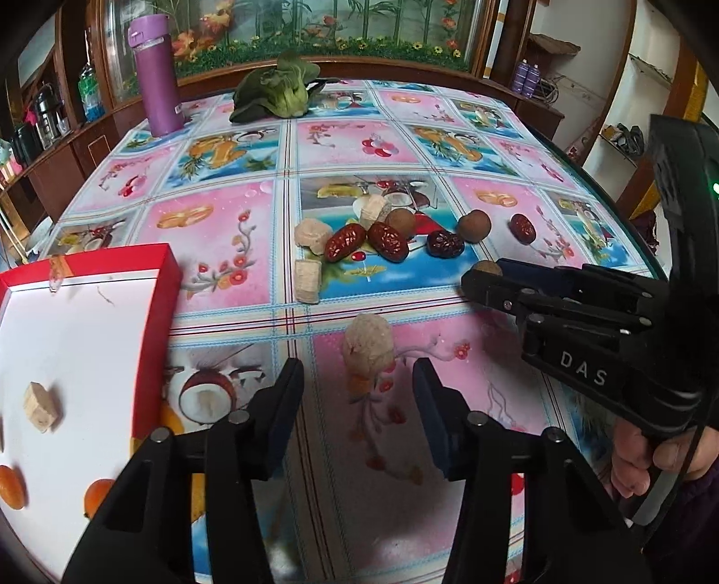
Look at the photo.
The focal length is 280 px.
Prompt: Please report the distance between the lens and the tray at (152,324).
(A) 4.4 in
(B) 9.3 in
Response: (A)

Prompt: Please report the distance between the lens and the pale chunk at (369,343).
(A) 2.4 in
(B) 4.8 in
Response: (B)

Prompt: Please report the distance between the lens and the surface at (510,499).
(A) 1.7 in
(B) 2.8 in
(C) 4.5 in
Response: (A)

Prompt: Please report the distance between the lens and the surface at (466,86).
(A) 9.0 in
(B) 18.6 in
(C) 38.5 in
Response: (C)

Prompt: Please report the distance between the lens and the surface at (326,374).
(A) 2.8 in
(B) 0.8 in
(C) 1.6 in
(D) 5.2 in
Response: (D)

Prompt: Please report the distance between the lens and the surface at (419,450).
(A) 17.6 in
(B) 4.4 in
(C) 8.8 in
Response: (B)

